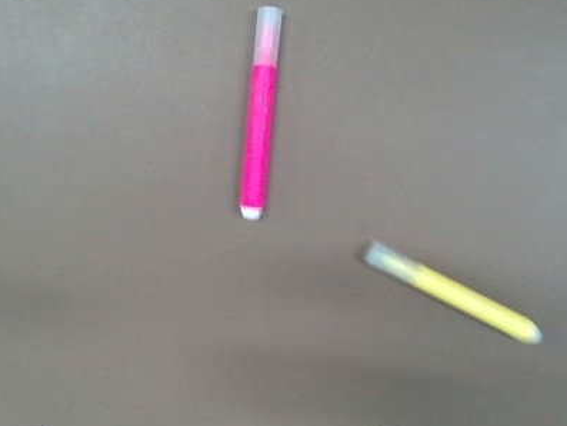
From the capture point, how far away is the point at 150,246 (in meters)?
0.38

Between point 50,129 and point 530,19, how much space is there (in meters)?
0.32

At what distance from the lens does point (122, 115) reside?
363 mm

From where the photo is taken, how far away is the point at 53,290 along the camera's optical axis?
0.37m

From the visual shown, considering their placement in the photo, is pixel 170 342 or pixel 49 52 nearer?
pixel 49 52

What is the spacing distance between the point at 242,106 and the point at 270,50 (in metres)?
0.04

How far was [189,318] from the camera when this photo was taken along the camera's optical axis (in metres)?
0.38

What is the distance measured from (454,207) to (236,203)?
149mm

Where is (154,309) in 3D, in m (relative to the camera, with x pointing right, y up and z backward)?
(-0.091, -0.068, -0.381)

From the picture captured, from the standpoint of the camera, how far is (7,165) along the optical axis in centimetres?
36.2

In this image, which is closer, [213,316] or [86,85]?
[86,85]

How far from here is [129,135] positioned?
0.36 meters

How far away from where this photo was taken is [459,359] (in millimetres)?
400

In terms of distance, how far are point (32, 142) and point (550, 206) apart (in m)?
0.35

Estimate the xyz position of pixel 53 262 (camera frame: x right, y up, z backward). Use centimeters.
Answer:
(-15.9, -3.4, -37.2)

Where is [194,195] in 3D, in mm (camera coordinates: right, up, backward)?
(-60, 12, -372)

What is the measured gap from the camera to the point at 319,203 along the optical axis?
379mm

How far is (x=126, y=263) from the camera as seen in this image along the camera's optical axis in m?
0.38

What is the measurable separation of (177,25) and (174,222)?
128mm

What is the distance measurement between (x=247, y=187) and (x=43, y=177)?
0.14m

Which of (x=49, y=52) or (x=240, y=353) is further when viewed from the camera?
(x=240, y=353)
